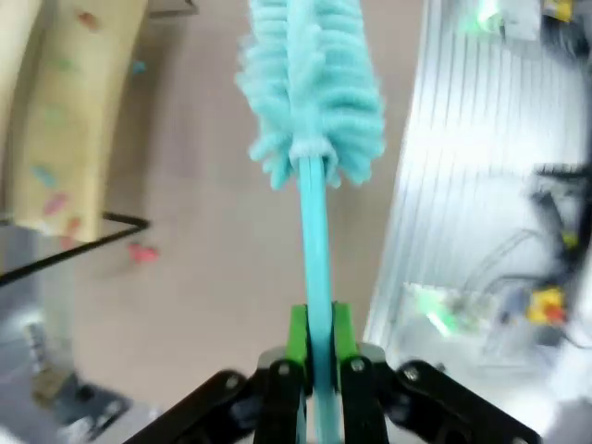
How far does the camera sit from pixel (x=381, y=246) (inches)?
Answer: Estimated at 20.6 inches.
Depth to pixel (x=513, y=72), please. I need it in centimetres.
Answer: Roughly 58.5 centimetres from the viewpoint.
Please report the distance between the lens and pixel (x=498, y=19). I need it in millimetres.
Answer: It's roughly 535 millimetres from the lens.
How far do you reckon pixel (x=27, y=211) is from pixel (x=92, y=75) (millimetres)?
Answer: It's about 226 millimetres.
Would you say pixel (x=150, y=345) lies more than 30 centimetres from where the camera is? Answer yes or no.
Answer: yes
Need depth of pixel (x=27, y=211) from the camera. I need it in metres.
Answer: It's roughly 0.387 metres from the lens.
